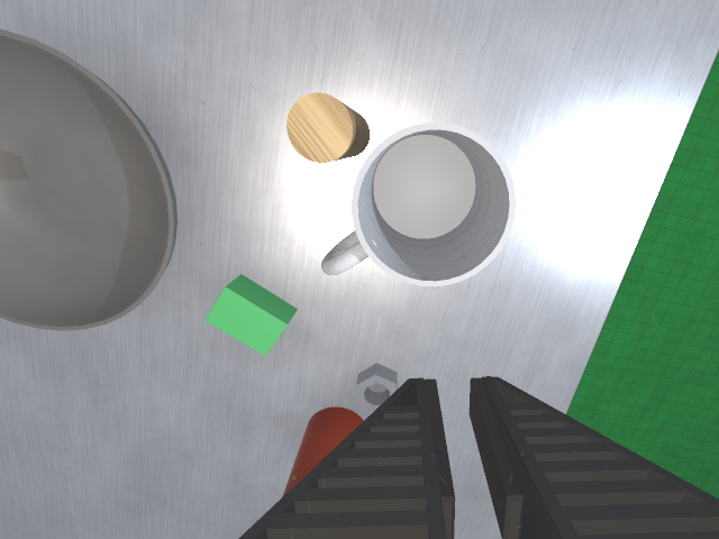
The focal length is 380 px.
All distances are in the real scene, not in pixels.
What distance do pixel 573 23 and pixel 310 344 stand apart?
0.953ft

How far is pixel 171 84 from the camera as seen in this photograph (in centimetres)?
26.6

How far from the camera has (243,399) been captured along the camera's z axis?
340mm

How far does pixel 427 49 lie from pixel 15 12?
0.846 feet

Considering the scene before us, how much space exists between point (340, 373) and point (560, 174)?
9.00 inches

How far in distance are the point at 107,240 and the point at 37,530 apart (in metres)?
0.327

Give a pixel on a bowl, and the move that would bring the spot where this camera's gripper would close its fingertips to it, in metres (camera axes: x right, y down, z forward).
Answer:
(41, 184), offset (-0.239, -0.085, 0.218)

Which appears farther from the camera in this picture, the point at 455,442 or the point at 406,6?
the point at 455,442

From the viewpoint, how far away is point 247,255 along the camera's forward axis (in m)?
0.298

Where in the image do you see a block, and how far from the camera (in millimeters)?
(251, 314), 281 millimeters

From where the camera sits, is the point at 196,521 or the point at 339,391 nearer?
the point at 339,391

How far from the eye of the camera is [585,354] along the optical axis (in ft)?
0.955

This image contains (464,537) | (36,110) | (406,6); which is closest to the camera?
(406,6)

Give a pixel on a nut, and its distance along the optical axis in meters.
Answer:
[375,376], 0.299 meters

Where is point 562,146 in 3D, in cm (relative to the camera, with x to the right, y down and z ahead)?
(13.9, -8.4, 24.6)

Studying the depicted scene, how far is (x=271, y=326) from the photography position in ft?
0.927

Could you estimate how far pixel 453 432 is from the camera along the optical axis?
0.328m

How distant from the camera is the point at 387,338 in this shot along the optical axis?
307mm

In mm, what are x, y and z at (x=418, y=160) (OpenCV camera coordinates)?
(41, -75, 257)

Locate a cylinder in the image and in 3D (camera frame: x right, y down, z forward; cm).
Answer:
(326,128), at (-1.4, -6.4, 17.7)

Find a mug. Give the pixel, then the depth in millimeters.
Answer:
(428, 207), 266 millimeters

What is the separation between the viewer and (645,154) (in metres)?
0.240
